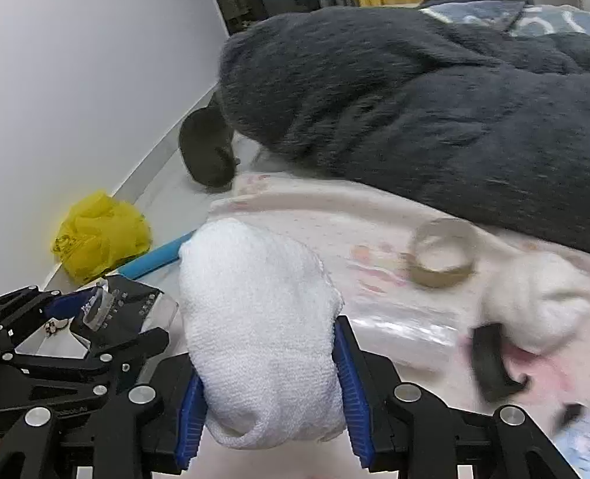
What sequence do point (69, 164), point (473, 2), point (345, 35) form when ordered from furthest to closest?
point (69, 164) > point (473, 2) > point (345, 35)

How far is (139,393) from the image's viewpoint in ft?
0.252

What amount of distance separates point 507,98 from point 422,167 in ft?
0.346

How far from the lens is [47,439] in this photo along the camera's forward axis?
55mm

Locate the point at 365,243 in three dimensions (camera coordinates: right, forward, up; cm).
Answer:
(5.3, 26.9, -0.3)

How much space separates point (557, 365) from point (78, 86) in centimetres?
145.3

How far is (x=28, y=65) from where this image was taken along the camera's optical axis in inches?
32.97

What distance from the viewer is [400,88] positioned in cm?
28.0

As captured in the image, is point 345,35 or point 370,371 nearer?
point 370,371

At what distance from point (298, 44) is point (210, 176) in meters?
0.983

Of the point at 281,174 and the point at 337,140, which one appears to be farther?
the point at 281,174

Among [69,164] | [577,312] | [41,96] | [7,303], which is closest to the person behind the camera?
[577,312]

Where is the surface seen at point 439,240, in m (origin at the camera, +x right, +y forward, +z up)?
(0.099, 0.232, -0.001)

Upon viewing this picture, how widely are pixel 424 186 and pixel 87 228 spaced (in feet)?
3.383

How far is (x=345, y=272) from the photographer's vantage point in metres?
0.252

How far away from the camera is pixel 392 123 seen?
0.927 ft

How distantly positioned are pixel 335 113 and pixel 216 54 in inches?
80.41

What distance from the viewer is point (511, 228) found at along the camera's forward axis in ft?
0.780

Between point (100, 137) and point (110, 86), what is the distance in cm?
22.9

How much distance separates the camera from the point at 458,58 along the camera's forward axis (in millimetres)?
290

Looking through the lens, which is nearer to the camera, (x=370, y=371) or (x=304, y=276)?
(x=370, y=371)

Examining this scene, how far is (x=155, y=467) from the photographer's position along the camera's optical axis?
0.064 meters

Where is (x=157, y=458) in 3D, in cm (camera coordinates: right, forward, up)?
(-2.9, 6.3, -4.8)
